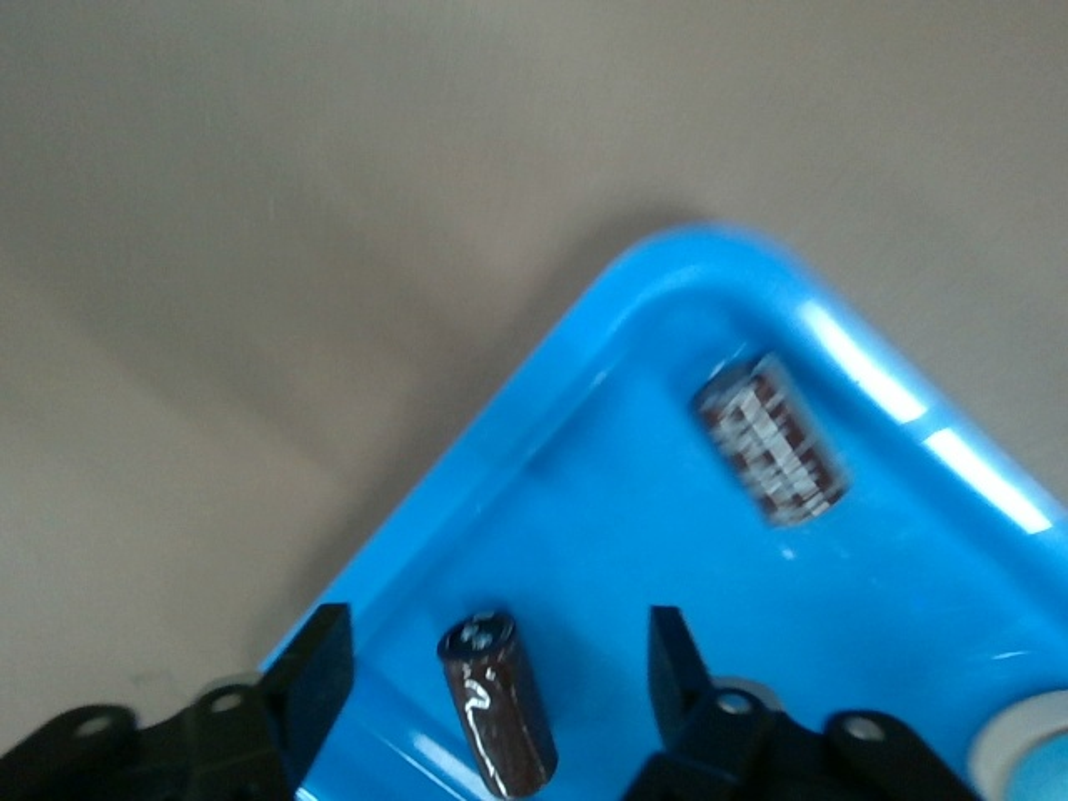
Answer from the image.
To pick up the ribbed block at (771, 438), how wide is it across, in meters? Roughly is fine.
0.03 meters
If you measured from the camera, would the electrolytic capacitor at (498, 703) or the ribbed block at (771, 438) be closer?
Pretty sure it's the ribbed block.
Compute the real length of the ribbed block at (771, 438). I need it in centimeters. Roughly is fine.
Around 5 centimeters long.
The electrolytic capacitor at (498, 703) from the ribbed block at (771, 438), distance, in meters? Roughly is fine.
Close to 0.13 meters.
